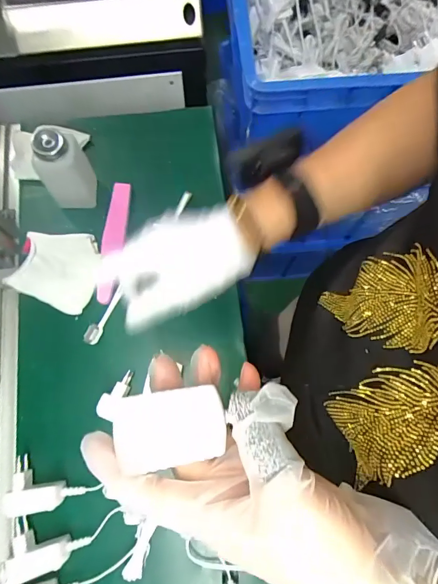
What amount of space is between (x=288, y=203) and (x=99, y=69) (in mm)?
478

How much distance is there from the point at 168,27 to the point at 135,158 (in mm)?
203

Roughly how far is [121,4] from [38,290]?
0.43 metres

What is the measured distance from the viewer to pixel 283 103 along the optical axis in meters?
0.52

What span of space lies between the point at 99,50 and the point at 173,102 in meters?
0.15

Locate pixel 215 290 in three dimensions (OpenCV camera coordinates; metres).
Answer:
(-0.003, -0.001, 0.327)

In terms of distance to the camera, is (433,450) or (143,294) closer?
(433,450)

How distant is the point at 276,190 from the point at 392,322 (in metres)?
0.14

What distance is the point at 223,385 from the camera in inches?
19.66

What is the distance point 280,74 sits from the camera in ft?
2.05

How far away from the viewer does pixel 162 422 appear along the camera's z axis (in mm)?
202

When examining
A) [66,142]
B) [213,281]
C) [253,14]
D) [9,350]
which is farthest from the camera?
[253,14]

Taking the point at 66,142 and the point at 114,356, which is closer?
the point at 66,142

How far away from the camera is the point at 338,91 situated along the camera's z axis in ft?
1.64

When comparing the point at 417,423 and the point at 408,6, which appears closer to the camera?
the point at 417,423

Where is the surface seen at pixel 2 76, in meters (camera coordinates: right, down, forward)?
(-0.345, -0.343, 0.606)

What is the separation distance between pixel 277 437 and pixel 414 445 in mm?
73

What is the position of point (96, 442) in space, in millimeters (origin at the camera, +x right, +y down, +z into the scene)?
(-69, 84, 212)

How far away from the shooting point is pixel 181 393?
0.681 ft

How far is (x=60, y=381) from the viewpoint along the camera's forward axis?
1.719 feet

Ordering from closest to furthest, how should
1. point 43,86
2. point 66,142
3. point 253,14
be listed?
point 66,142, point 43,86, point 253,14

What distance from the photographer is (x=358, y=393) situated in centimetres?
25.3

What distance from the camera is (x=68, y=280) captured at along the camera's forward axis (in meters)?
0.50
